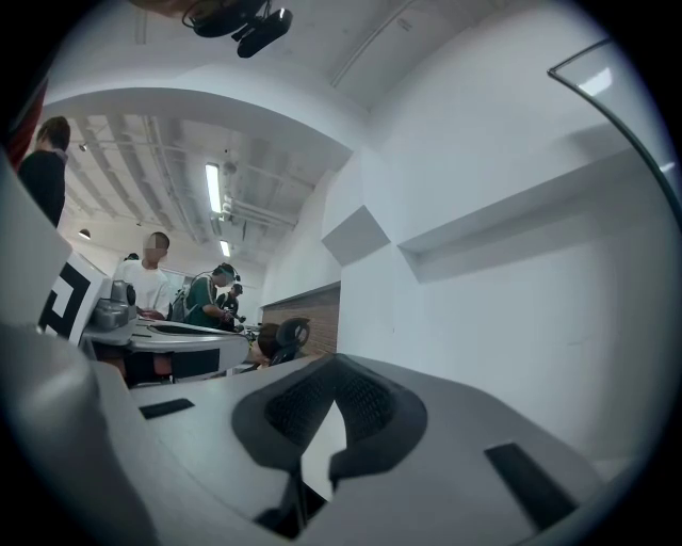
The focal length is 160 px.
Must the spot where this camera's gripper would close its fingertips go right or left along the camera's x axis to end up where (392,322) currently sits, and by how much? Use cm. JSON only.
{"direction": "right", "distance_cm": 20.4}

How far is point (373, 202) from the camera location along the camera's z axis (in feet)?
2.23

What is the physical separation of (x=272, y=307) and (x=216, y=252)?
323.8cm

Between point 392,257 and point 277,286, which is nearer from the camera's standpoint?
point 392,257

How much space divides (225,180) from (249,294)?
371.6 cm

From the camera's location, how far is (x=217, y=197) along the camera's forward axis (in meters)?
2.08

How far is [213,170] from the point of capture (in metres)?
1.60

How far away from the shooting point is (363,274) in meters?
0.79

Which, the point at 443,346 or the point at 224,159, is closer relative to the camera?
the point at 443,346

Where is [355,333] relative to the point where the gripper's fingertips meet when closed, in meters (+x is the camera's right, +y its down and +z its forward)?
(0.080, 0.231, 0.632)

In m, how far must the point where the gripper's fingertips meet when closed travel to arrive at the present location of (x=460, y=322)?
0.63

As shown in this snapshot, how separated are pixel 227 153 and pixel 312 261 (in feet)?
7.06

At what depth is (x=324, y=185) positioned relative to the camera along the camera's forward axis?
1907 millimetres

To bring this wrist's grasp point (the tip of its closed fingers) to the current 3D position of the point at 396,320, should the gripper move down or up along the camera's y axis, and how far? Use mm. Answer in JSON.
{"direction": "down", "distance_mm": 123}

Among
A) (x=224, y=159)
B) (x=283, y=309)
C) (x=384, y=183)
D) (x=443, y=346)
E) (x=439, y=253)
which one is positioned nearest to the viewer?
(x=443, y=346)

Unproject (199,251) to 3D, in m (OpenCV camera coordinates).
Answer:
(-4.765, -0.766, 4.435)

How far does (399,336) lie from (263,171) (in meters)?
2.54

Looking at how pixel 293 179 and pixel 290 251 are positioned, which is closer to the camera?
pixel 293 179

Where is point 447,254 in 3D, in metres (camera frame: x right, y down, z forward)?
(0.462, -0.083, 0.619)

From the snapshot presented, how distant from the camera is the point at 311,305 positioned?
1.74 m

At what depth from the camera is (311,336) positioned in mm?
1570

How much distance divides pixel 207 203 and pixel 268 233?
1.60 m

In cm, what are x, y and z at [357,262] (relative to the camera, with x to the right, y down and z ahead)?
(9.4, -5.8, 86.1)

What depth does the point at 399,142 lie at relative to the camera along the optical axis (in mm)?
782

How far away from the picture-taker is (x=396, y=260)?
2.171ft

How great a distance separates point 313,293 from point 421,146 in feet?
5.13

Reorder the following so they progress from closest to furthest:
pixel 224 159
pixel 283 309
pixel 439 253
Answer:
pixel 439 253, pixel 224 159, pixel 283 309
